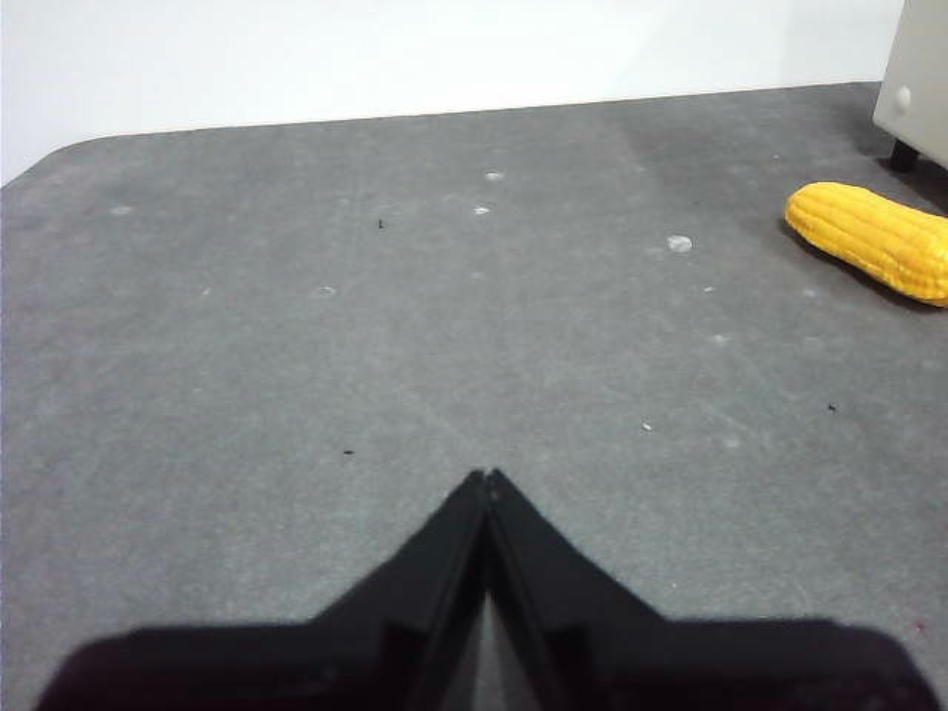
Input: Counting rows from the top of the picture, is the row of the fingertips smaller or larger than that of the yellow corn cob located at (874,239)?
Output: larger
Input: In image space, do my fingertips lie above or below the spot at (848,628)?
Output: above
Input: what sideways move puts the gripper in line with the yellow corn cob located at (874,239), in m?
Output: 0.214 meters right
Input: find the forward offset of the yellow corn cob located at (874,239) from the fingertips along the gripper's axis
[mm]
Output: 268 millimeters
